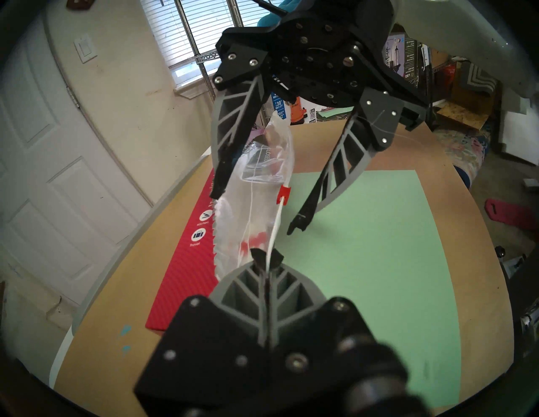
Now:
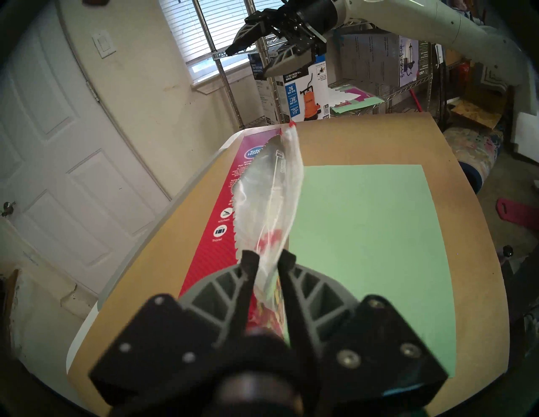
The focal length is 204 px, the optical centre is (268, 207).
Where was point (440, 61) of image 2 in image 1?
[426, 64]
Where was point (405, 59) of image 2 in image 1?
[391, 62]
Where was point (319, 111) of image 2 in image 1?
[305, 115]
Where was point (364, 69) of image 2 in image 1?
hidden
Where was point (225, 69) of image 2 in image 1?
[209, 73]
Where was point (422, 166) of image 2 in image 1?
[415, 172]
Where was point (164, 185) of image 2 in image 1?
[147, 193]
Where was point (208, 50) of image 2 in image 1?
[191, 54]
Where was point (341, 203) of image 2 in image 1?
[332, 213]
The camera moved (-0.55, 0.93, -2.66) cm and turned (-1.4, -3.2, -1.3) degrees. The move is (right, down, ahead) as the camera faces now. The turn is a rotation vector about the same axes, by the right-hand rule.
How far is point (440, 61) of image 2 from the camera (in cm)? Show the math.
Match in image 1: (426, 64)
Lens distortion: too large to triangulate
Depth by eye ≈ 105.3 cm
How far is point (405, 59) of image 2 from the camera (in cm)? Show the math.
Match in image 1: (391, 62)
Lens distortion: too large to triangulate
Depth by eye ≈ 92.8 cm
